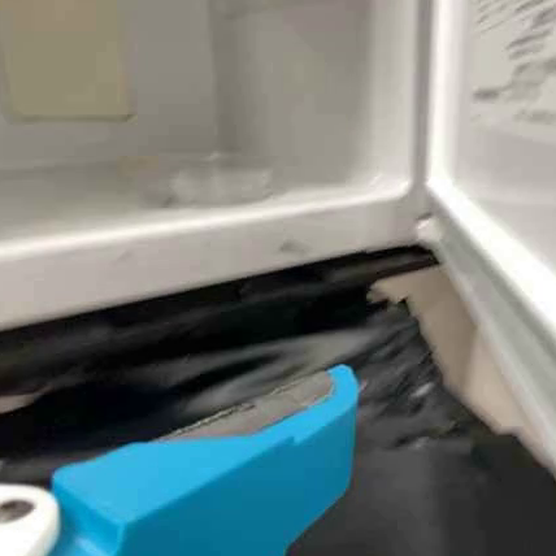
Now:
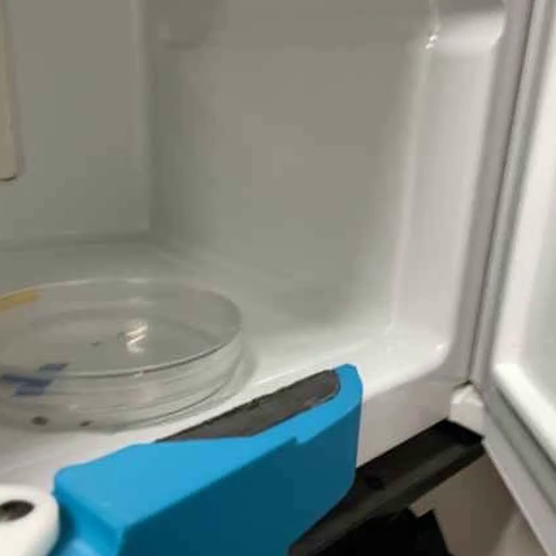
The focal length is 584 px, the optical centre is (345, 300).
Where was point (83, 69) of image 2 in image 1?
[173, 84]
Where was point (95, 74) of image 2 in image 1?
[181, 87]
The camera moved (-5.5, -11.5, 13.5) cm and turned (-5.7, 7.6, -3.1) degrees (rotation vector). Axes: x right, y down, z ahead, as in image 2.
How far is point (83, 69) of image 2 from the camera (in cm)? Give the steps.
In image 1: (173, 84)
Lens distortion: small
With the camera's turn undone = (173, 84) rotated by (5.7, -7.6, 3.1) degrees = (90, -10)
Shift in y = -10 − 69 = -79 px
Pixels from centre = -10 − 300 = -310 px
Depth = (focal length × move down − pixels from centre × move ahead) ÷ shift = (584 × (-11.5) − (-310) × 13.5) ÷ (-79) = (-6716 − (-4185)) ÷ (-79) = -2531 ÷ (-79) = 32.0 cm
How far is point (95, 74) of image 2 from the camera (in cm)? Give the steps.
In image 1: (181, 87)
Lens distortion: small
With the camera's turn undone = (181, 87) rotated by (5.7, -7.6, 3.1) degrees = (99, -6)
Shift in y = -6 − 74 = -80 px
Pixels from centre = -6 − 300 = -306 px
Depth = (focal length × move down − pixels from centre × move ahead) ÷ shift = (584 × (-11.5) − (-306) × 13.5) ÷ (-80) = (-6716 − (-4131)) ÷ (-80) = -2585 ÷ (-80) = 32.3 cm
